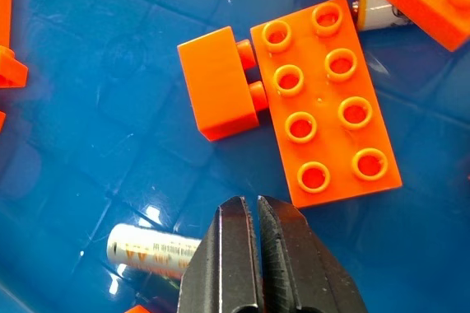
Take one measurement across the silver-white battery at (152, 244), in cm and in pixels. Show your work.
Real span ~ 1.4 cm
Opposite edges: (147, 270), (156, 230)
Span in pixels = sqrt((156 - 147)**2 + (270 - 230)**2) = 41 px
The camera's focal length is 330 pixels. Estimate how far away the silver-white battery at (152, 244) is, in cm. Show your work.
Depth = focal length * real span / span in pixels = 330 * 1.4 / 41 = 11.3 cm
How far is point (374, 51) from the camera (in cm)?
10.6
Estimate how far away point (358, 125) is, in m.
0.091
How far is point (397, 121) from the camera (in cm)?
10.3
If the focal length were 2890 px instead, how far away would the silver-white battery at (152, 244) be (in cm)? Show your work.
Depth = focal length * real span / span in pixels = 2890 * 1.4 / 41 = 98.7 cm
